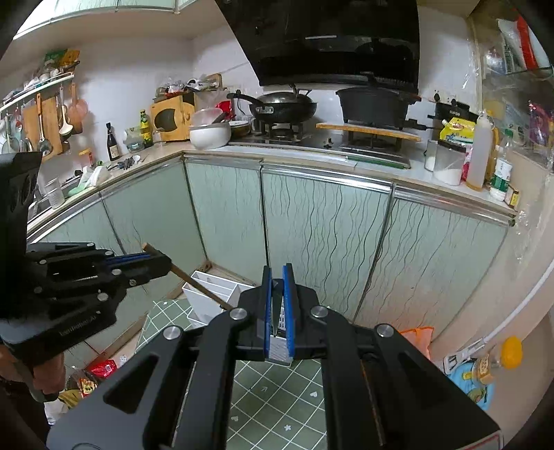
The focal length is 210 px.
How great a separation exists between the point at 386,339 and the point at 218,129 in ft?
3.000

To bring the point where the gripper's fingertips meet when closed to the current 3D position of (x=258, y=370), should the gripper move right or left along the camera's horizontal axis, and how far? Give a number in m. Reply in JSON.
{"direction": "left", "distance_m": 0.038}

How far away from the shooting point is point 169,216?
964 mm

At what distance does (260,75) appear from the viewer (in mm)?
1049

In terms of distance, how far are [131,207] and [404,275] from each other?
1.099m

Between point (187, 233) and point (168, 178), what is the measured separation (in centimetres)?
33.6

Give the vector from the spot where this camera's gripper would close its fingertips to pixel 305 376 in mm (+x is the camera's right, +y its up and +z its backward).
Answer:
(69, -314, -257)

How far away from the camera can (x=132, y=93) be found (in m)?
0.979

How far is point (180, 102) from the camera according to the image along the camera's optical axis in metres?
1.003

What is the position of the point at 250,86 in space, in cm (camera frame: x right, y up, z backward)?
(-16.0, 88.4, -118.8)

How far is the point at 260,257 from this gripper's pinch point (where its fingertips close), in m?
0.872

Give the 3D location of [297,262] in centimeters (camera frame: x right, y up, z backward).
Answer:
(9.4, -17.0, -87.7)

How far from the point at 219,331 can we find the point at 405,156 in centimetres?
82.3

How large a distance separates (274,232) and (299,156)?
333 mm

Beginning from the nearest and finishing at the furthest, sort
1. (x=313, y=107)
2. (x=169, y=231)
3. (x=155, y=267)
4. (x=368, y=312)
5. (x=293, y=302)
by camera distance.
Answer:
(x=293, y=302) < (x=155, y=267) < (x=368, y=312) < (x=313, y=107) < (x=169, y=231)

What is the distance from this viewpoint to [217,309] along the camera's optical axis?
38.0 centimetres

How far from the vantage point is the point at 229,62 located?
3.804 feet

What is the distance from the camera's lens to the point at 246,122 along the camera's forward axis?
1016 mm

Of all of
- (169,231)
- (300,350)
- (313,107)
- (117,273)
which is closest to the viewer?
(300,350)

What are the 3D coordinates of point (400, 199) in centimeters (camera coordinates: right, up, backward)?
(35.5, 6.4, -52.5)

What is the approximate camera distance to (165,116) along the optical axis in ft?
3.598

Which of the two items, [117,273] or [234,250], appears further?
[234,250]

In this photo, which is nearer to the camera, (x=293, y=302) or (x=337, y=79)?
(x=293, y=302)

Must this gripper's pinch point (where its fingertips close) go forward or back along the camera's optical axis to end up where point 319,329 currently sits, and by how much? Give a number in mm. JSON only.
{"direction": "back", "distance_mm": 56}

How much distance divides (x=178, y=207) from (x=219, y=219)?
0.229m

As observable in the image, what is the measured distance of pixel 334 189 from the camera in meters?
0.640
